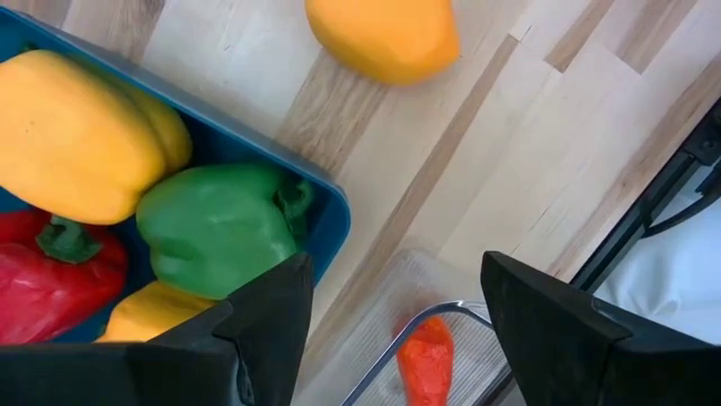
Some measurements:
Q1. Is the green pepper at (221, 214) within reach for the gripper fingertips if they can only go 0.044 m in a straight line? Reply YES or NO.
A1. NO.

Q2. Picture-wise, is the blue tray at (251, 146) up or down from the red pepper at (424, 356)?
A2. up

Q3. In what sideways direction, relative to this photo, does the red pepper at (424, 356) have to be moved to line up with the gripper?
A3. left

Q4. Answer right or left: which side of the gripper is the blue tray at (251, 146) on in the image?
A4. left

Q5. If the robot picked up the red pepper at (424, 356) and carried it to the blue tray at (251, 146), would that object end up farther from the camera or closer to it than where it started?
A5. closer

